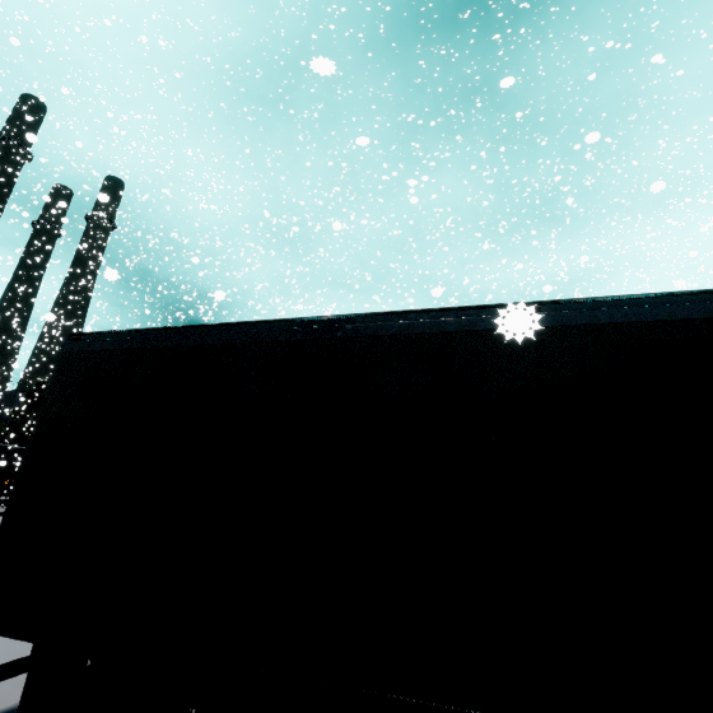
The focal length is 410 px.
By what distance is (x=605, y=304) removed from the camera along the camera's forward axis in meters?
3.24

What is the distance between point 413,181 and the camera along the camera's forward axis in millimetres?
8248

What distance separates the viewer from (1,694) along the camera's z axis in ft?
14.2

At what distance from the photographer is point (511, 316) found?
143cm

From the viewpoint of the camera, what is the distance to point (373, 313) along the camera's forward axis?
12.1 feet

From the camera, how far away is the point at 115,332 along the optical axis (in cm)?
447

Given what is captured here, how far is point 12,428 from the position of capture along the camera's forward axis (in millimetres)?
49896

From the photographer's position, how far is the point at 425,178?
820 centimetres

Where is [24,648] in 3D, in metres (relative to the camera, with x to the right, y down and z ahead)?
(-4.47, 3.91, 5.55)

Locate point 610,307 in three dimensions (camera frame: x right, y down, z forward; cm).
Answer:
(198, -40, 323)

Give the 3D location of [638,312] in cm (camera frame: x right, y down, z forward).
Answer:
(212, -34, 311)

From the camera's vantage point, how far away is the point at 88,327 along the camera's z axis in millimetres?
10452
